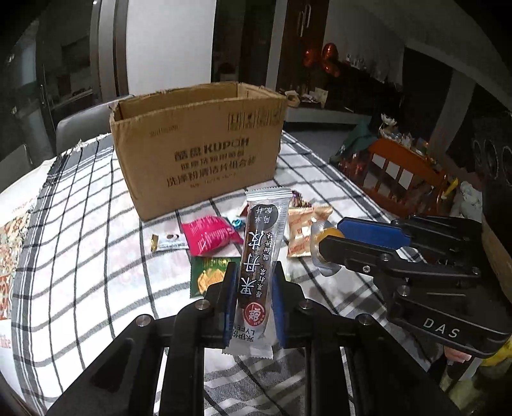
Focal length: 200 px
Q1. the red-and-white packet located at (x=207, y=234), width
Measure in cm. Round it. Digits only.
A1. 4

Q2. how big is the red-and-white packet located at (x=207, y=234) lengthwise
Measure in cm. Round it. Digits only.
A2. 6

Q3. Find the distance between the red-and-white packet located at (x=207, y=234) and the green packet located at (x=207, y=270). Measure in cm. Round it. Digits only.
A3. 4

